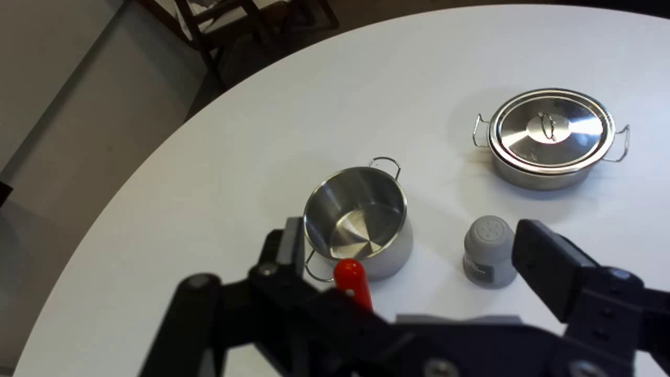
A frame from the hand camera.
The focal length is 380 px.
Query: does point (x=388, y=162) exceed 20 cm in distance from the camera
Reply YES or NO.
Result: YES
